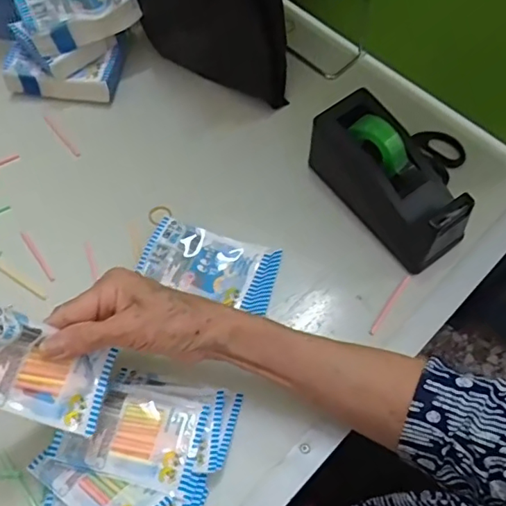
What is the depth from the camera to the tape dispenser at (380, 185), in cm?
46.8
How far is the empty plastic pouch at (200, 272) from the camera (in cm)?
47.2
